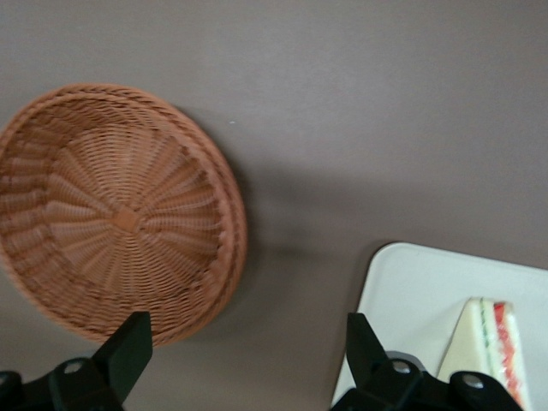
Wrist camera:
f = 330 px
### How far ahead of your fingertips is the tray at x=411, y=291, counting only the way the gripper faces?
Roughly 8.6 in.

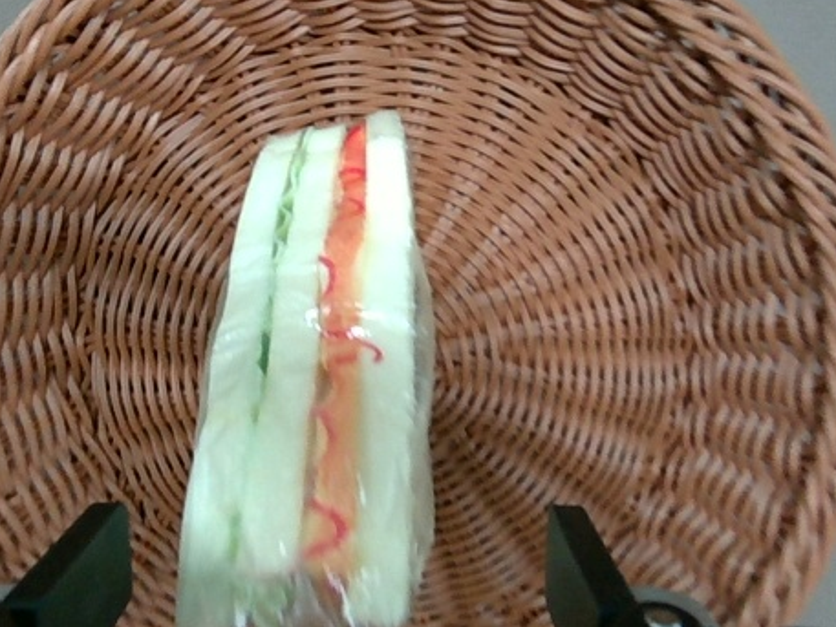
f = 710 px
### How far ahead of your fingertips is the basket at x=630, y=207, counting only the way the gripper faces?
Roughly 3.5 in.

